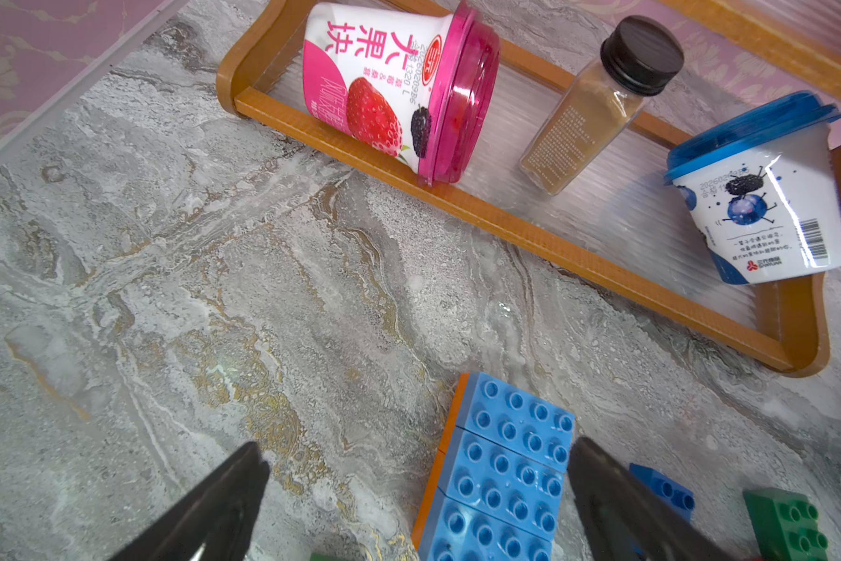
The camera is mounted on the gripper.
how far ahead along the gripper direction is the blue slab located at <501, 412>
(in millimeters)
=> The blue slab located at <501, 412> is 66 millimeters ahead.
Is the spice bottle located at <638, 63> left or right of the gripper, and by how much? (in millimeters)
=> It's 118 millimeters to the right.
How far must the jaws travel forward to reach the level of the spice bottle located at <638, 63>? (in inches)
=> Something like 5.4 inches.
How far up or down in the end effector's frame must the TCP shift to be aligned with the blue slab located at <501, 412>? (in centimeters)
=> For the arm to point straight at the blue slab located at <501, 412>, its up/down shift in the gripper frame is 5.9 centimeters down.
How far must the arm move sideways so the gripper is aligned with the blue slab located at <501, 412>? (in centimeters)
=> 4.8 centimeters to the right to line up with the blue slab located at <501, 412>.
